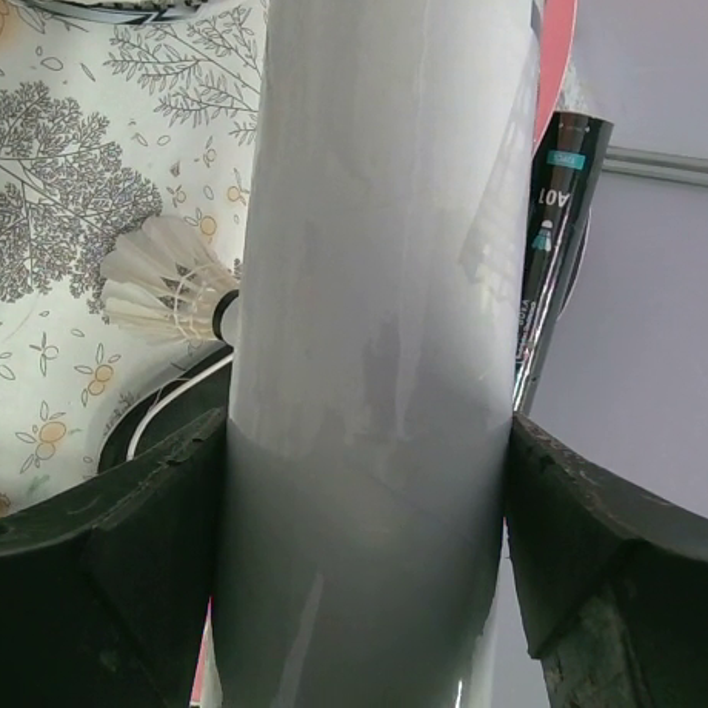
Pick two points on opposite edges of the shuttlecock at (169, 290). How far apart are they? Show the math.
Actual span ~ 6.2 cm
Edges: (167, 342), (172, 219)
Span in the image = sqrt((172 - 167)**2 + (342 - 219)**2) = 123 px
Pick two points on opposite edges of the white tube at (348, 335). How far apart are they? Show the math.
Actual span ~ 5.4 cm
Edges: (242, 327), (513, 349)
Span in the image = sqrt((513 - 242)**2 + (349 - 327)**2) = 272 px
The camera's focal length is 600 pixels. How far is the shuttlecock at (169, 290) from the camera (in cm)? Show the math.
Depth = focal length * actual span / span in the image = 600 * 6.2 / 123 = 30.2 cm
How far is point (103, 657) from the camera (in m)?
0.077
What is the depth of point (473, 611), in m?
0.116
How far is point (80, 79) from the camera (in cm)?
25.2
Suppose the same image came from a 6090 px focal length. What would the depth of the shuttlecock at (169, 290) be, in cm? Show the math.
Depth = focal length * actual span / span in the image = 6090 * 6.2 / 123 = 307.0 cm
